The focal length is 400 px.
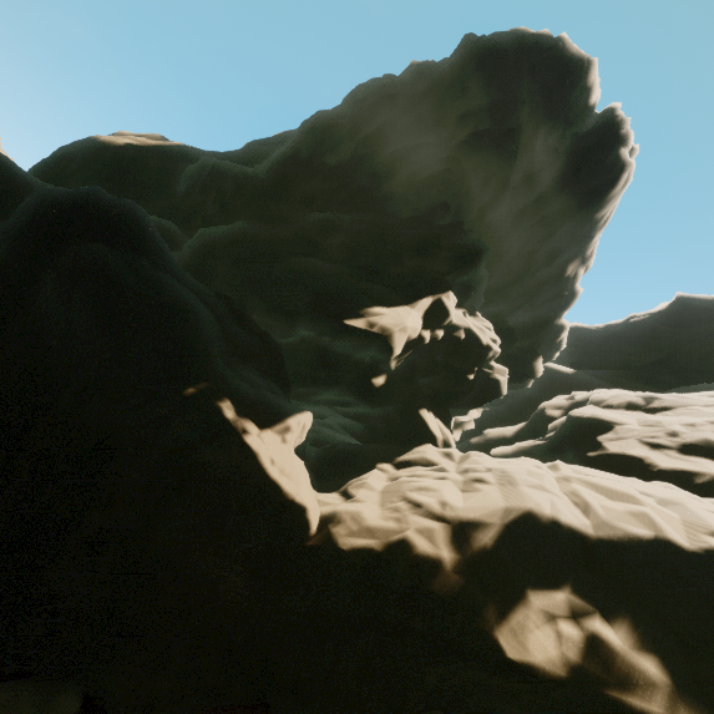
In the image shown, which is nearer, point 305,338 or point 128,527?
point 128,527

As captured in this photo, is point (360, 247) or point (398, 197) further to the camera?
point (398, 197)

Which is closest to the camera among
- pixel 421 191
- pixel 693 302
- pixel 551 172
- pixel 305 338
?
pixel 305 338

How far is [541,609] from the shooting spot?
24.7 ft

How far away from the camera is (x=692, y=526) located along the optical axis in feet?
29.9

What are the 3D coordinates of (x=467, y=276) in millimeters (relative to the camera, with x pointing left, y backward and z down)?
(-4733, -16745, -3461)

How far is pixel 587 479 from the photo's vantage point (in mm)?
10781

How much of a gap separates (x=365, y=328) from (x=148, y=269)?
17.4 ft

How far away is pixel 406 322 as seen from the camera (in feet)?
38.8

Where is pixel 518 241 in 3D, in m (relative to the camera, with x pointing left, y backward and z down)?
(-10.11, -24.36, -7.24)

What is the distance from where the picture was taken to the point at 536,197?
22.7 meters

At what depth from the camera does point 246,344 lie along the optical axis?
11921 mm

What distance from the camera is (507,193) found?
20.2 meters

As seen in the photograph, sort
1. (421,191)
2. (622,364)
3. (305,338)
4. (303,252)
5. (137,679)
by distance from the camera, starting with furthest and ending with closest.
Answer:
(622,364), (421,191), (303,252), (305,338), (137,679)

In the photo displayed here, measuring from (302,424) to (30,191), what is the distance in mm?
12761

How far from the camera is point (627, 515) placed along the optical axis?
935cm

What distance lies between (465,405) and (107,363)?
14.1 metres

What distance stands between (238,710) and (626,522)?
937 cm

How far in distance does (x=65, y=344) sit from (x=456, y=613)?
30.1 feet

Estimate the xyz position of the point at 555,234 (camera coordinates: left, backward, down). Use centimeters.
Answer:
(-1266, -2486, -781)

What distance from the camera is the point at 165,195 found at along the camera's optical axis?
2534 centimetres

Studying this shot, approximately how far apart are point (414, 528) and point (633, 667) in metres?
4.31

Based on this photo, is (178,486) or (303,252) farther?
(303,252)
